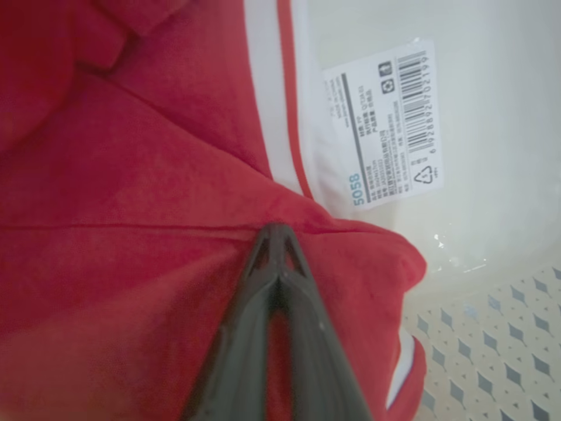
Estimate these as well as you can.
greater camera distance (pixel 450,154, pixel 333,56): pixel 450,154
greater camera distance (pixel 534,397, pixel 480,325): pixel 480,325
pixel 415,69 z distance from camera: 4.7 in
pixel 340,93 depth: 4.7 in
pixel 384,124 depth from viewpoint: 5.0 in
